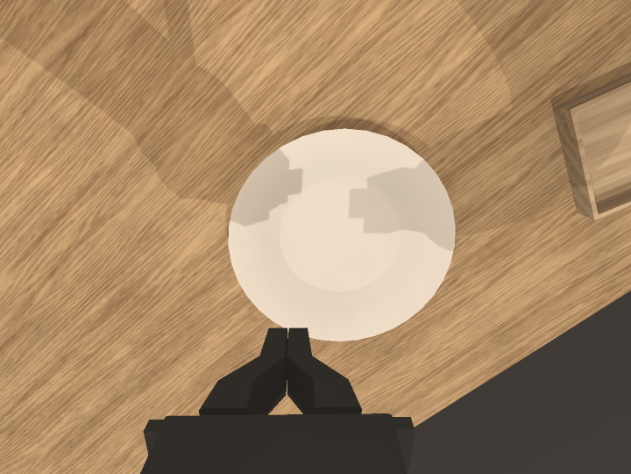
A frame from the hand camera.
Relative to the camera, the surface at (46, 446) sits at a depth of 39.7 cm.
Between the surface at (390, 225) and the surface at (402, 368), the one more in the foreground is the surface at (390, 225).
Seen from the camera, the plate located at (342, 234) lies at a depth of 31.2 cm.
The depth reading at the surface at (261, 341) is 35.3 cm.
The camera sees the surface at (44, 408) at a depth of 37.9 cm.
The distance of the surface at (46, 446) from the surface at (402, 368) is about 38.2 cm.
